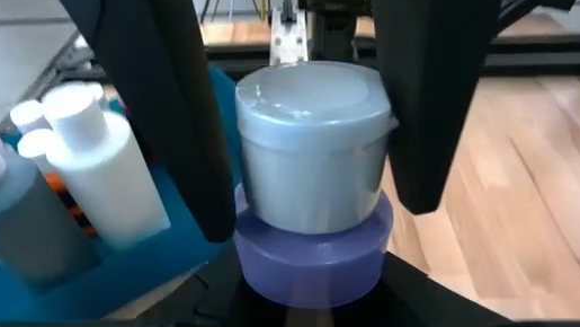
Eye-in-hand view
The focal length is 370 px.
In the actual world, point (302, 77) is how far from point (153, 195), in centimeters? Approx. 21.2 cm
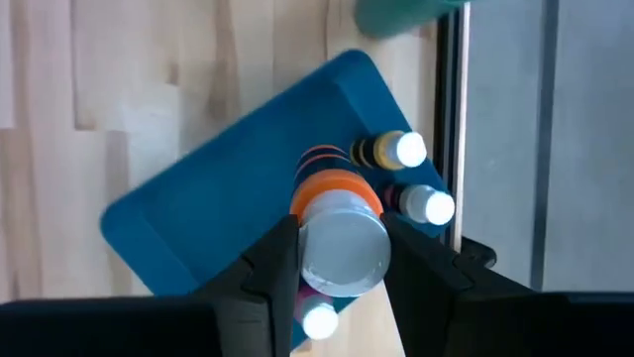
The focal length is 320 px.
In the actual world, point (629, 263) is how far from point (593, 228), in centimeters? Approx. 30.1 cm
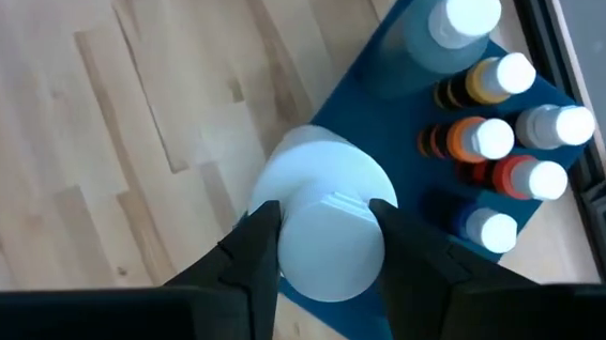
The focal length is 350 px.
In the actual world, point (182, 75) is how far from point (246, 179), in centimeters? Approx. 11.4 cm
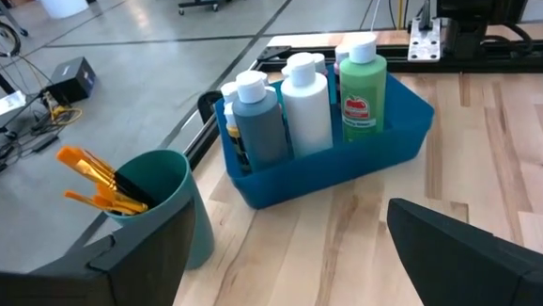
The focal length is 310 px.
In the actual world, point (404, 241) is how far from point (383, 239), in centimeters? Approx. 24.5 cm
